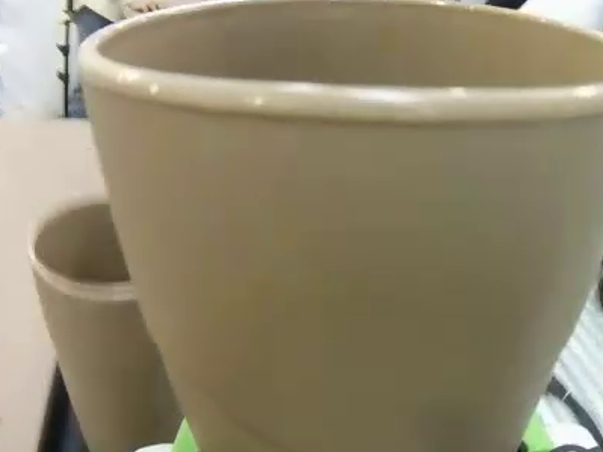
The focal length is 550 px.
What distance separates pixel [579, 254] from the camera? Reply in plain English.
Somewhere near 2.3 inches.
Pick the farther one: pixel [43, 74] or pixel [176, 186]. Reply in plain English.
Pixel [43, 74] is deeper.
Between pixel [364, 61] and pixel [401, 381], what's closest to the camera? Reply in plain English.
It looks like pixel [401, 381] is nearer.
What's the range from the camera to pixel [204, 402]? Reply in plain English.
Approximately 3.0 inches.
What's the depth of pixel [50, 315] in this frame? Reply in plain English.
Close to 9.2 inches.
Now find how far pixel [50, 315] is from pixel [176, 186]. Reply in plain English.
About 8.5 inches, straight-line.
